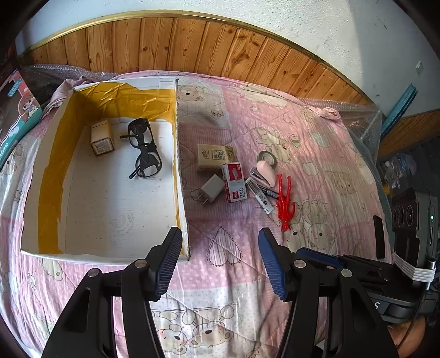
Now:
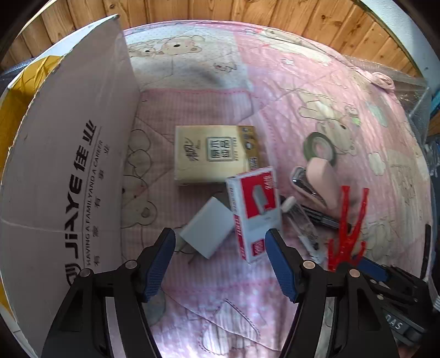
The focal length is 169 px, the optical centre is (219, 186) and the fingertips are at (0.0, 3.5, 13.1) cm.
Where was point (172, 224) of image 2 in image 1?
[194, 187]
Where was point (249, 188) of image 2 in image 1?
[230, 169]
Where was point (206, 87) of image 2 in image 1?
[207, 125]
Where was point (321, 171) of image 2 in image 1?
[263, 165]
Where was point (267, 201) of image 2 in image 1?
[238, 175]
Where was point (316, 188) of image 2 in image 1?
[263, 176]
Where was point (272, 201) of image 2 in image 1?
[240, 176]
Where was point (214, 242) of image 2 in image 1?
[215, 194]
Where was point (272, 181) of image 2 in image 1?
[240, 168]
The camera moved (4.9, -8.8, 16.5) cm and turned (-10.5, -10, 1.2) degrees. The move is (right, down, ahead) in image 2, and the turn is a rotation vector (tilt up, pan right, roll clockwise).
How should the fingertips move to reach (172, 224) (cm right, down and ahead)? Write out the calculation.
Same point in image 1: (194, 187)
Lens distortion: small
With the camera's turn undone = (194, 187) rotated by (10.5, 10, -1.2) degrees = (223, 156)
Parallax in y = 156 - 224 = -68 px
Pixels from centre = 156 - 186 = -30 px
Depth = (focal length * move down - pixels from centre * move ahead) / parallax = (169 * (-8.8) - (-30) * 16.5) / (-68) = (-1487.2 - (-495)) / (-68) = -992.2 / (-68) = 14.6 cm
Right of the camera: about -4.3 cm
Down from the camera: about 3.4 cm
From the fingertips = (right, down, depth) - fingertips = (-4.3, 3.4, 14.6) - (0.0, 3.5, 13.1) = (-4.3, -0.1, 1.5) cm
Between the fingers? no
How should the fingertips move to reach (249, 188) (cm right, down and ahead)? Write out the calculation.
Same point in image 1: (230, 169)
Lens distortion: small
With the camera's turn undone = (230, 169) rotated by (10.5, 10, -1.2) degrees = (261, 135)
Parallax in y = 135 - 188 = -53 px
Pixels from centre = 135 - 186 = -51 px
Depth = (focal length * move down - pixels from centre * move ahead) / parallax = (169 * (-8.8) - (-51) * 16.5) / (-53) = (-1487.2 - (-841.5)) / (-53) = -645.7 / (-53) = 12.2 cm
Right of the camera = (x - centre x) * depth / focal length = (249 - 219) * 12.2 / 169 = 2.2 cm
Down from the camera = (y - centre y) * depth / focal length = (188 - 186) * 12.2 / 169 = 0.1 cm
From the fingertips = (right, down, depth) - fingertips = (2.2, 0.1, 12.2) - (0.0, 3.5, 13.1) = (2.2, -3.4, -0.9) cm
Between the fingers? no
